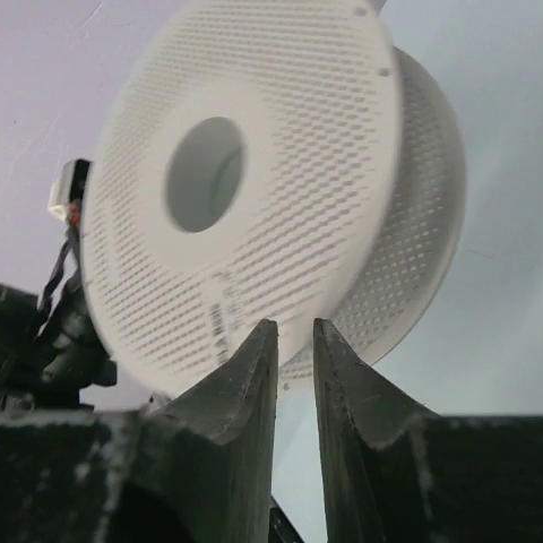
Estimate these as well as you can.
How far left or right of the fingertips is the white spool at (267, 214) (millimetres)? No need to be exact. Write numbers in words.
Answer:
Left eleven millimetres.
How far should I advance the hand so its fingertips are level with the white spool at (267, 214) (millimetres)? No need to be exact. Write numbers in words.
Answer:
Fifty-six millimetres.
